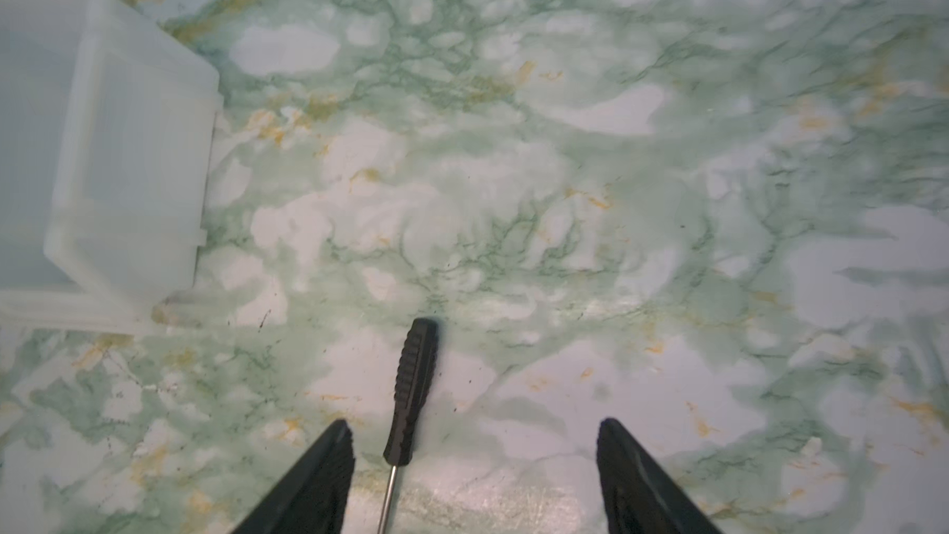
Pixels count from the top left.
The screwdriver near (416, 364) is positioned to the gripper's left.
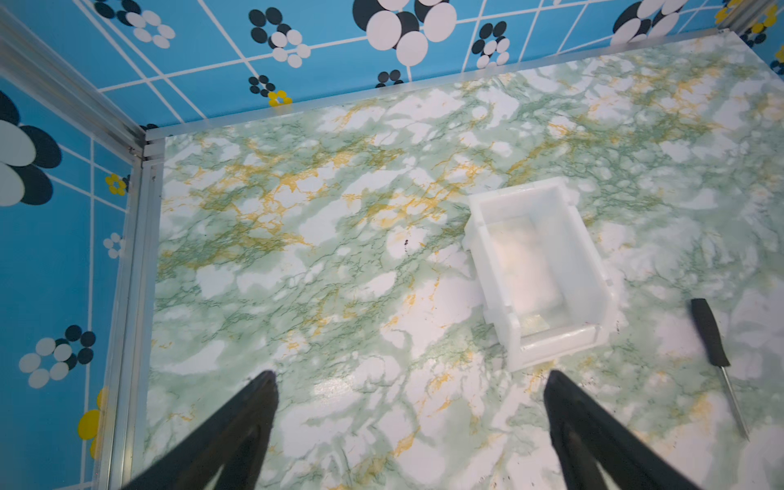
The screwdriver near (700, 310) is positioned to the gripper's right.
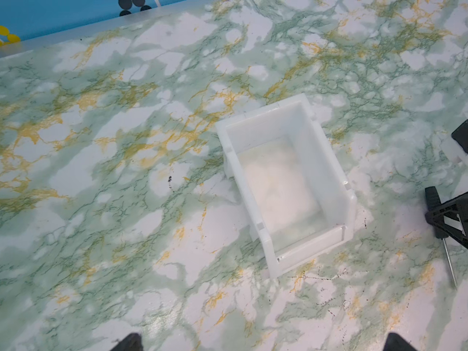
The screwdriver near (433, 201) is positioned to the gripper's right.
